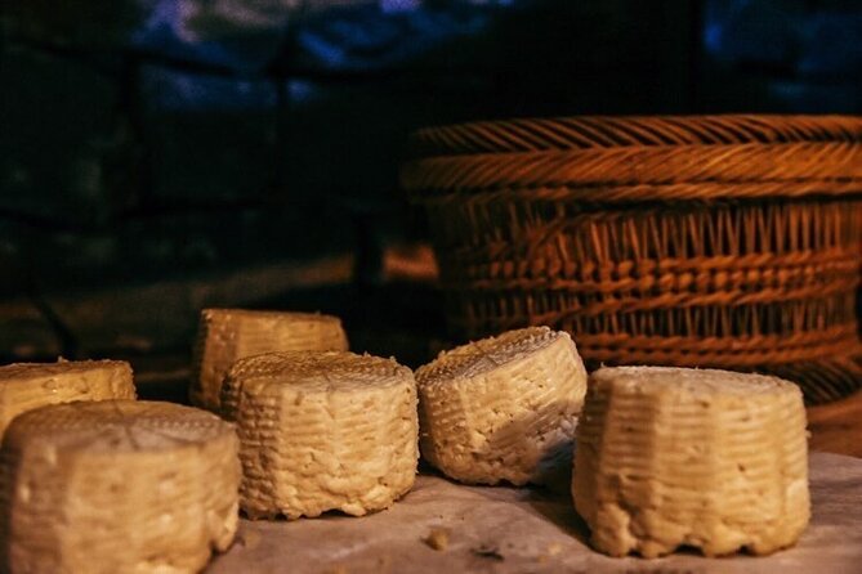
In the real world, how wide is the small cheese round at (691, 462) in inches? 4.1 inches
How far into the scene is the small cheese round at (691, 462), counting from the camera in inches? 28.2 inches
